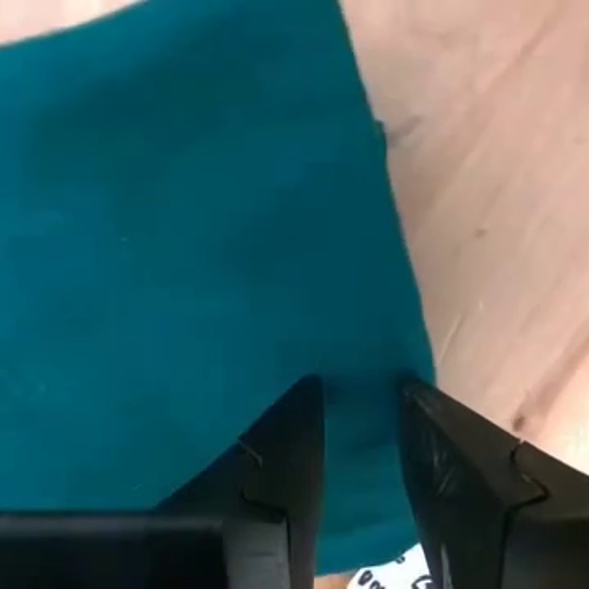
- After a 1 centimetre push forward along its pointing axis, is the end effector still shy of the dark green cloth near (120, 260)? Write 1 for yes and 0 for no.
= 1
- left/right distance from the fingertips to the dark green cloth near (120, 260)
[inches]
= left by 2.1
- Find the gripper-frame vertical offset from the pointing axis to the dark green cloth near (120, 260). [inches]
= up by 0.8
